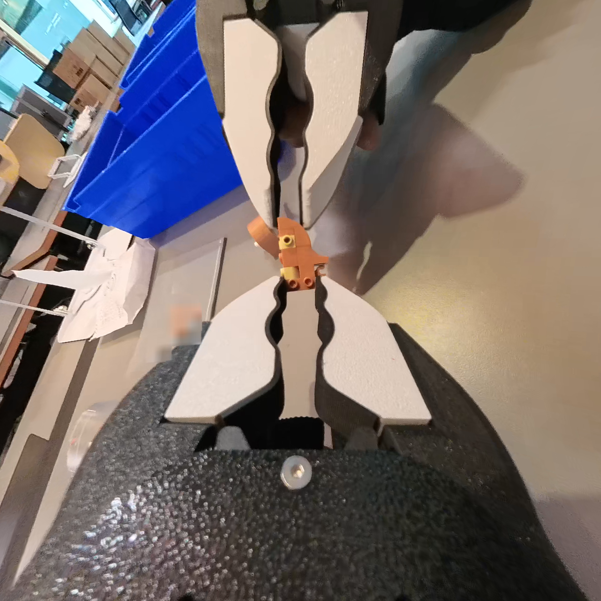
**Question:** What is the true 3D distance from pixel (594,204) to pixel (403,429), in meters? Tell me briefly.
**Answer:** Between pixel (594,204) and pixel (403,429), the distance is 0.164 m.

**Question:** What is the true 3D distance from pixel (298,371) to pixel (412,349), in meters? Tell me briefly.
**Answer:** Between pixel (298,371) and pixel (412,349), the distance is 0.115 m.

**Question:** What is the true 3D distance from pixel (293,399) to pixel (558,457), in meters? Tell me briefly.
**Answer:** Between pixel (293,399) and pixel (558,457), the distance is 0.136 m.

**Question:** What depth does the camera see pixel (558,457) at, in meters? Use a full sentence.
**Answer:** From where the picture was taken, pixel (558,457) is about 0.107 m away.

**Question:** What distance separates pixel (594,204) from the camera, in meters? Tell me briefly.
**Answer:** The camera depth at pixel (594,204) is 0.129 m.

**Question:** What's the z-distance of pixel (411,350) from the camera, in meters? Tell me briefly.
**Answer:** The camera is separated from pixel (411,350) by 0.082 m.

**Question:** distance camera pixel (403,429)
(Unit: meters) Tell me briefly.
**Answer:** From the lens, pixel (403,429) is about 0.061 m away.

